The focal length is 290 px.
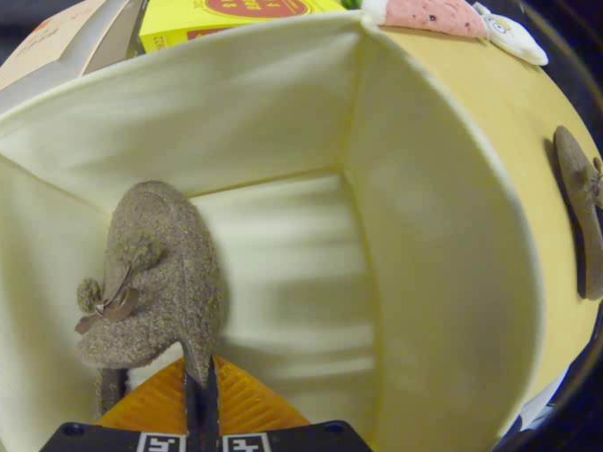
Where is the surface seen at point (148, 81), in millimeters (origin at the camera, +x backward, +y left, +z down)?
(-83, 52, -65)

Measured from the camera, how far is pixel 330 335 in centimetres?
17.8

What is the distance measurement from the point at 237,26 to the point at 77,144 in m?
0.240

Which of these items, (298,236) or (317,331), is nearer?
(317,331)

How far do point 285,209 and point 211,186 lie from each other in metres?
0.056

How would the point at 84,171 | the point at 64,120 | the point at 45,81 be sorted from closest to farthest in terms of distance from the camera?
the point at 64,120 < the point at 84,171 < the point at 45,81

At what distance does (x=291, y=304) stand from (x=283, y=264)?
0.031 meters

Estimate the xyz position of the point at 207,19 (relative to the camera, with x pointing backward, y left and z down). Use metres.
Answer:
(-0.219, 0.074, -0.261)

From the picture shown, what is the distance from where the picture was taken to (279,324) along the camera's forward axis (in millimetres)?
178

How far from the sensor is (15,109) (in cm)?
6.1

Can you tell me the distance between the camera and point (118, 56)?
195 mm

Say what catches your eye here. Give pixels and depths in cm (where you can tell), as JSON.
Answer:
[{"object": "pale book", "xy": [52, 53], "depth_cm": 14.3}, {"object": "pale cream fabric storage box", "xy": [255, 112]}, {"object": "yellow carton", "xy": [238, 12]}, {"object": "soft watermelon-slice plush", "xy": [416, 2]}]

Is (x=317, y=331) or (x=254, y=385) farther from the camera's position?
(x=317, y=331)

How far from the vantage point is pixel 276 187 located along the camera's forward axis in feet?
0.694

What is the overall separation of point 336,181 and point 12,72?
1.225 feet

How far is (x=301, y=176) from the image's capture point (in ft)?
0.704

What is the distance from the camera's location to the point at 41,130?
78 millimetres

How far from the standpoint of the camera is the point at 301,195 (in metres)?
0.211
